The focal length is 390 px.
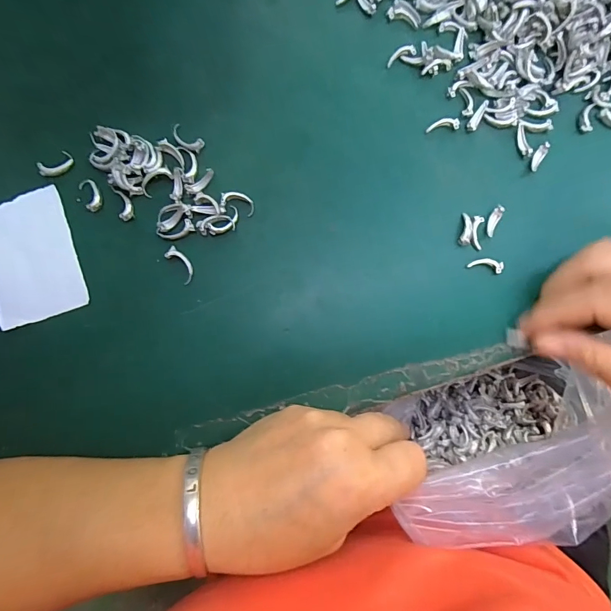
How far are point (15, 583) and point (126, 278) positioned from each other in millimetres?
151

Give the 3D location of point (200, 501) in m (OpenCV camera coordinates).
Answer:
(-0.047, 0.088, 0.172)

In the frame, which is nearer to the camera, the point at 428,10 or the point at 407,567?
the point at 407,567

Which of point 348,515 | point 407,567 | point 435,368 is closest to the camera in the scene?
point 348,515

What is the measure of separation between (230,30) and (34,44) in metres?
0.122

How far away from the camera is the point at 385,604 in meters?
0.177

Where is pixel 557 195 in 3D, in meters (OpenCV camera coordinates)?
(0.158, -0.069, 0.242)

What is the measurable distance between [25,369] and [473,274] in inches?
10.77

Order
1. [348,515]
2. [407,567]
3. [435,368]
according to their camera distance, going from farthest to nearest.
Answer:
[435,368] → [407,567] → [348,515]

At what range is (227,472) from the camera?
0.181 metres

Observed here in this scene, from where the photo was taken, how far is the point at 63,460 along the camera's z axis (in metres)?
0.205

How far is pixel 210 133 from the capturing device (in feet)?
0.786

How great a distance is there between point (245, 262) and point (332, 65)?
13.9 cm

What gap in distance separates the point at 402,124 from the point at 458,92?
4.1 centimetres

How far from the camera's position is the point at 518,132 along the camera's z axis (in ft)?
0.787

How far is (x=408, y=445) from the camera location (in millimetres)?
190

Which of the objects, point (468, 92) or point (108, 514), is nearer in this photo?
point (108, 514)

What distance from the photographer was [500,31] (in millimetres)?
240

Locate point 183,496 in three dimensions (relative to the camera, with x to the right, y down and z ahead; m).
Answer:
(-0.054, 0.085, 0.171)

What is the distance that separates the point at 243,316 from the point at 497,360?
0.156 metres

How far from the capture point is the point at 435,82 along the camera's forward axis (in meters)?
0.245

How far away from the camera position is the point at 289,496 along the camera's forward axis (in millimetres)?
169

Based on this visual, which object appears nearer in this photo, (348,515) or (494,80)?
(348,515)
